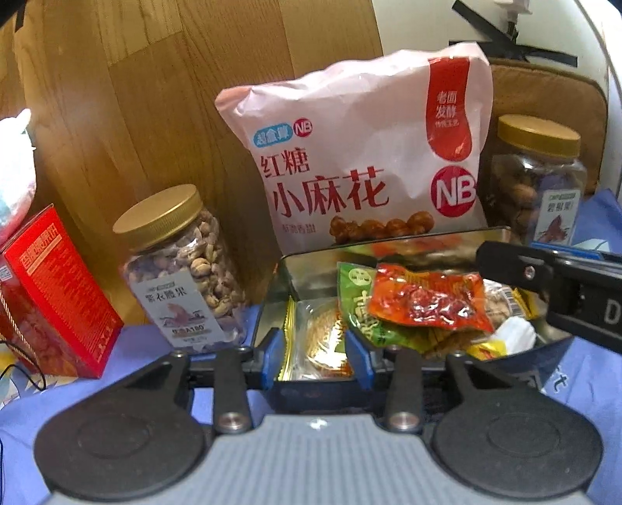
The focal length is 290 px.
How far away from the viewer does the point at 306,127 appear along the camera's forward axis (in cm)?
19.8

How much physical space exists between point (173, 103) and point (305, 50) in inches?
5.22

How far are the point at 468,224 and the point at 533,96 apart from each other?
7.62 inches

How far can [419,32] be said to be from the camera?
0.657 feet

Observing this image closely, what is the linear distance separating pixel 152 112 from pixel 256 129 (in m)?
0.121

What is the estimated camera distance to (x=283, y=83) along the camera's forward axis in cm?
20.1

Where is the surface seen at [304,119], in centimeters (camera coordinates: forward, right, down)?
(19.5, -1.0, -10.9)

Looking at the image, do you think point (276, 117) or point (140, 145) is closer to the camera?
point (276, 117)

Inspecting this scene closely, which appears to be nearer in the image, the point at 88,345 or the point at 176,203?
the point at 176,203

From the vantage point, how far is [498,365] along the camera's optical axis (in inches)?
5.01

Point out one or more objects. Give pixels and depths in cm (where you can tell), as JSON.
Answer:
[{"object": "red box", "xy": [50, 291]}, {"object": "big pink snack bag", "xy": [360, 155], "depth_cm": 20.3}, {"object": "shiny metal tin", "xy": [311, 267], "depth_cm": 24.4}, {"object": "clear-wrapped pastry", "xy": [318, 341]}, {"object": "cashew jar", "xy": [183, 267], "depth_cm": 22.3}]

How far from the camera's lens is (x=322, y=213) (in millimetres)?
232

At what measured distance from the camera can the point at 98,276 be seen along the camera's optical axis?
12.26 inches

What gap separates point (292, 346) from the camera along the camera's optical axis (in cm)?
22.1

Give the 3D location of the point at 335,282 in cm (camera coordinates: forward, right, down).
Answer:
(24.9, 1.5, 1.3)

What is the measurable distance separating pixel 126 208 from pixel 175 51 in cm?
18.2

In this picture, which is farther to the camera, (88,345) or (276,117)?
(88,345)

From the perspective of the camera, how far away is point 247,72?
21.3 centimetres
